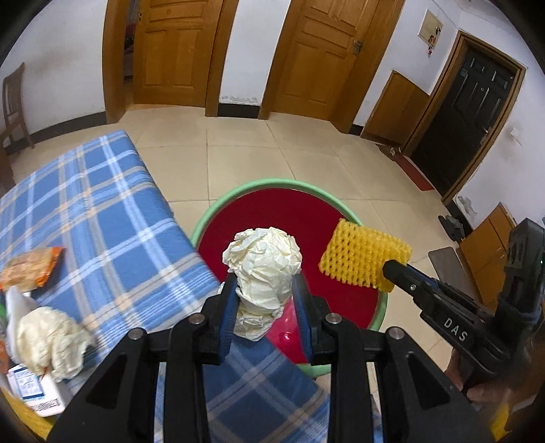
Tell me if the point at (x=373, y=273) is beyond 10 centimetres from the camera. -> Yes
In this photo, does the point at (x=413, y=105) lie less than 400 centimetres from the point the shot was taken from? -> Yes
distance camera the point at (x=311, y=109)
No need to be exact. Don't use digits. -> One hundred eighty-nine centimetres
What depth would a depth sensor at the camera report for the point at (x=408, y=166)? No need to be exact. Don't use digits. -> One hundred ninety-five centimetres
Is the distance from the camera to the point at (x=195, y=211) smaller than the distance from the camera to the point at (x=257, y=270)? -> No
